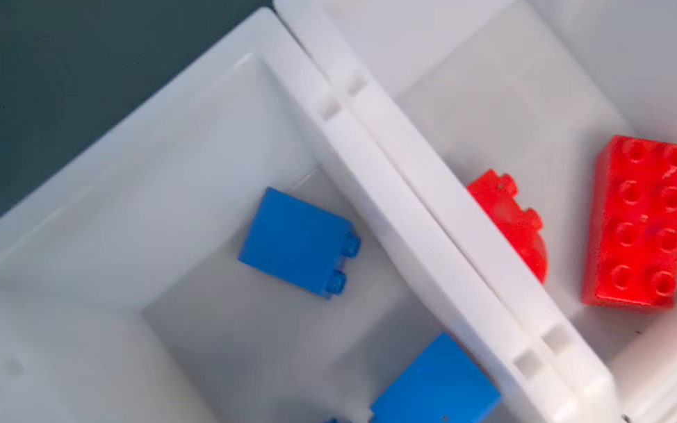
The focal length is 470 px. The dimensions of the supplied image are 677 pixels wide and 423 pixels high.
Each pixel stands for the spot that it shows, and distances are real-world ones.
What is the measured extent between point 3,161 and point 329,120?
0.617ft

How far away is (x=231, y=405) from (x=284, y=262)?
0.206 feet

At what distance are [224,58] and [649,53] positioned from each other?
15.0 cm

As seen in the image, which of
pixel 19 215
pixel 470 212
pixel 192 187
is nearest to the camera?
pixel 470 212

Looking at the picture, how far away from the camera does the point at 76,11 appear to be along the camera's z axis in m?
0.271

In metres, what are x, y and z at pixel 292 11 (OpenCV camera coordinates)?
(-0.011, -0.053, 0.156)

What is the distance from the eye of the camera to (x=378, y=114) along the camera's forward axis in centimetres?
14.2

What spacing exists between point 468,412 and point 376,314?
0.059 meters

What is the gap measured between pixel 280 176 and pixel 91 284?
0.077 m

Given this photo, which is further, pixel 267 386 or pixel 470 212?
pixel 267 386

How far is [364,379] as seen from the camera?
0.634 feet

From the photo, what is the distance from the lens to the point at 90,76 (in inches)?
10.26

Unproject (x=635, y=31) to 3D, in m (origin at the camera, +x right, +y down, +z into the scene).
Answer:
(0.111, -0.062, 0.170)

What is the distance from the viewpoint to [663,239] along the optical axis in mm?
165

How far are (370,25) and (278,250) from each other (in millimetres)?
86

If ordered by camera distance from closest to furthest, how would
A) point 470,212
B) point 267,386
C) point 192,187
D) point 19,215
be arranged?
1. point 470,212
2. point 19,215
3. point 192,187
4. point 267,386

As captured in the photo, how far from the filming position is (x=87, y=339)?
0.573 ft

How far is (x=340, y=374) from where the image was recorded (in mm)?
196

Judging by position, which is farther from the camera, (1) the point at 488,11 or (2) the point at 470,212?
(1) the point at 488,11

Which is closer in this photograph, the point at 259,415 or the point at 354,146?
the point at 354,146

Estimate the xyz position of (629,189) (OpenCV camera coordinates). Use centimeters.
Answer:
(11.7, -0.9, 17.4)

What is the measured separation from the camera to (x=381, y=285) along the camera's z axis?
20.3cm

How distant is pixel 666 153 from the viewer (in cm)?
17.2
